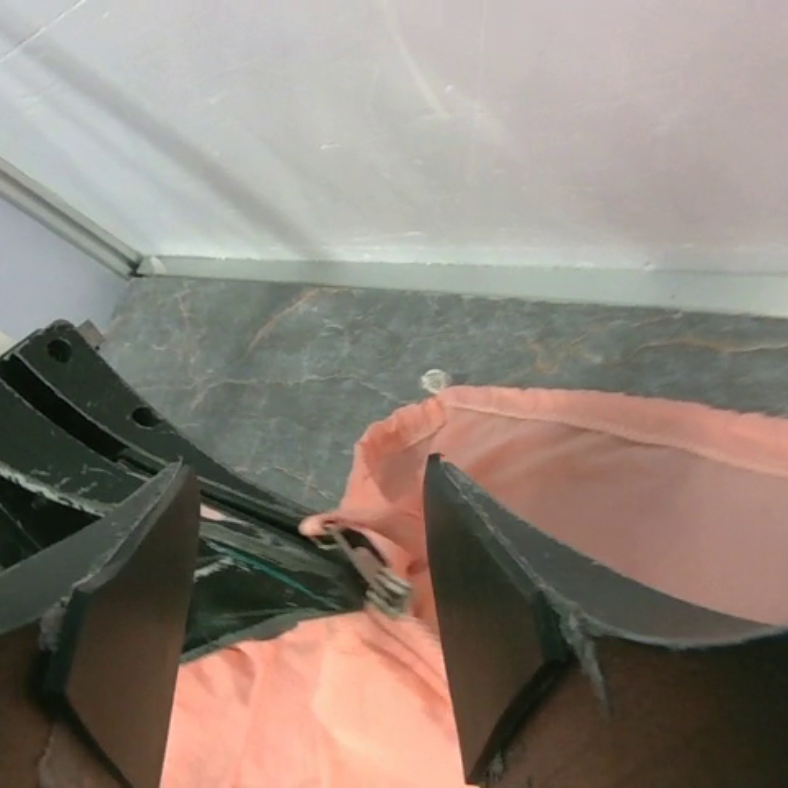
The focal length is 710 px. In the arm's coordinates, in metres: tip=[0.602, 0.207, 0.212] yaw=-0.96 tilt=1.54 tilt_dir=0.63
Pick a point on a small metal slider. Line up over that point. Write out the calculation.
Small metal slider: pixel (386, 586)
Where the gripper would land: (622, 677)
Gap right in the picture ≈ -0.018 m
Gap up in the picture ≈ -0.002 m
Picture right, in the arm's axes = (cos(yaw), sin(yaw)) = (cos(-0.96), sin(-0.96)) = (0.574, -0.819)
Picture up, in the arm's axes = (-sin(yaw), cos(yaw)) = (0.819, 0.574)
Move = gap right · picture right + gap up · picture up = -0.018 · (0.574, -0.819) + (-0.002) · (0.819, 0.574) = (-0.012, 0.014) m
New position = tip + move = (0.602, 0.207) + (-0.012, 0.014) = (0.590, 0.221) m
Distance to move = √((-0.012)² + 0.014²) = 0.018 m
Lined up before the move (within 0.02 m)? 0.018 < 0.02, so yes
